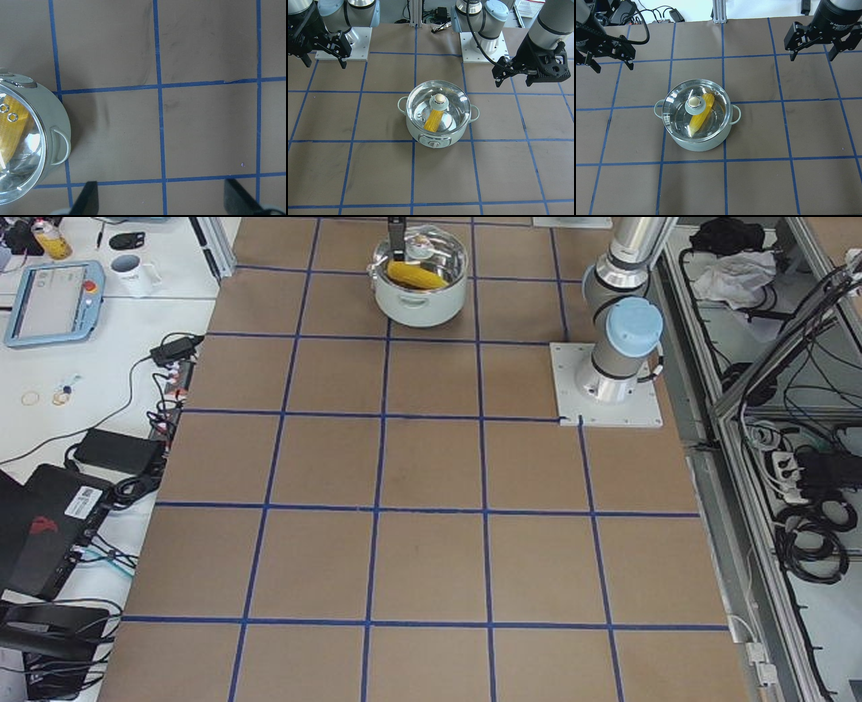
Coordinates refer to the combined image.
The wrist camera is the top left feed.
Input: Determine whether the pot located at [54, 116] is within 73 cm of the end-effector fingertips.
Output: Yes.
